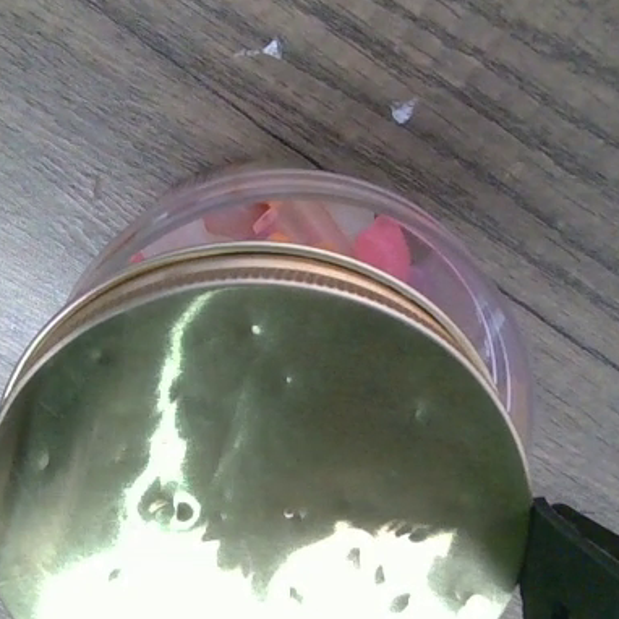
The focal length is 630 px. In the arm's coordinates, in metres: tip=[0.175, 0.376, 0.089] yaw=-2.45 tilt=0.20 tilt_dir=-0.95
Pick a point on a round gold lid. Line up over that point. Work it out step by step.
Round gold lid: at (261, 461)
Spot straight below the gripper: (251, 542)
Offset right in the picture ≈ 0.001 m
Offset up in the picture ≈ 0.015 m
Picture right, in the arm's axes = (cos(yaw), sin(yaw)) = (cos(-2.45), sin(-2.45)) = (-0.770, -0.638)
Picture up, in the arm's axes = (-sin(yaw), cos(yaw)) = (0.638, -0.770)
Move = offset right × picture right + offset up × picture up = 0.001 × (-0.770, -0.638) + 0.015 × (0.638, -0.770) = (0.009, -0.012) m
Target = tip + move = (0.175, 0.376) + (0.009, -0.012) = (0.184, 0.364) m
Length of the move = √(0.009² + (-0.012)²) = 0.015 m
Lined up before the move (within 0.02 m)? 0.015 < 0.02, so yes
